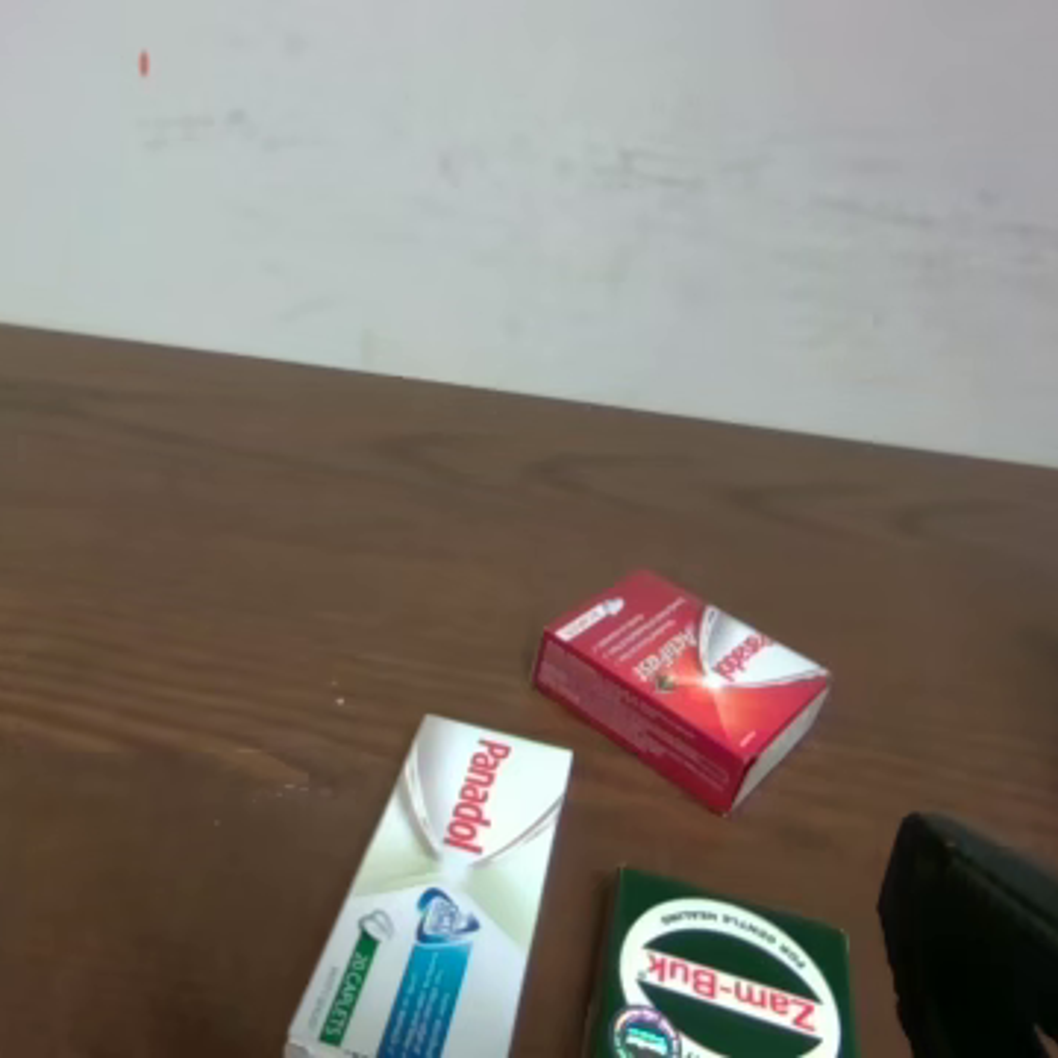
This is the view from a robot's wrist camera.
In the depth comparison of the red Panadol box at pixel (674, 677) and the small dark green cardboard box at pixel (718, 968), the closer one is the small dark green cardboard box.
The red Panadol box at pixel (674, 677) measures 3 inches across.
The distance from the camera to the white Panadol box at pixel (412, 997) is 9 inches.
